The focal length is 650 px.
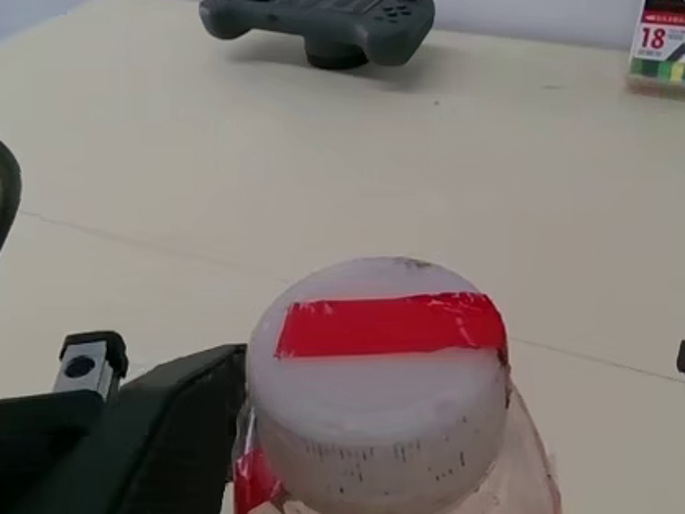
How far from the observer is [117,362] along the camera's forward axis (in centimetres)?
16.3

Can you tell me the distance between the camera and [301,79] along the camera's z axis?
1.917ft

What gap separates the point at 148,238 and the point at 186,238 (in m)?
0.024

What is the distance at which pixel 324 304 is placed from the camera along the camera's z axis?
95 mm

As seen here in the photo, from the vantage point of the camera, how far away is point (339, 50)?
572 mm

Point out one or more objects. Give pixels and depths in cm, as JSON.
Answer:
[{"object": "cap", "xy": [376, 380], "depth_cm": 8.4}]

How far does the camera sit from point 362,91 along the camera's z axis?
55.8 cm

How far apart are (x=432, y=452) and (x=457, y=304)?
2.2 centimetres

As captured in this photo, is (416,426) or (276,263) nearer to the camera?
(416,426)

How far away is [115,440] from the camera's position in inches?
2.68

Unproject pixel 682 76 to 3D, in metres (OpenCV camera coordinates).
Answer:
(0.265, -0.141, 0.490)

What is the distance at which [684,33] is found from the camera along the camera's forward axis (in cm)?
48.3

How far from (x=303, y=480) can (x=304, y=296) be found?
0.087ft

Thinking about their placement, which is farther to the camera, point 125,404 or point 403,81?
point 403,81

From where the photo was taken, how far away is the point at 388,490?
0.274 ft

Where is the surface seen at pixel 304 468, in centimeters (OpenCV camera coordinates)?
(-0.5, 2.8, 8.6)
